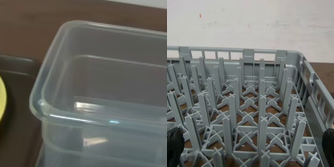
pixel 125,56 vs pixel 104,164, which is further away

pixel 125,56

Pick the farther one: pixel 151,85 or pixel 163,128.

pixel 151,85

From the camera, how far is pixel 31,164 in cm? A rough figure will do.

30 centimetres

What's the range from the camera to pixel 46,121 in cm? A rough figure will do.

21 centimetres

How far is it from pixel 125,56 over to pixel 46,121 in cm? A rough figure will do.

14 centimetres

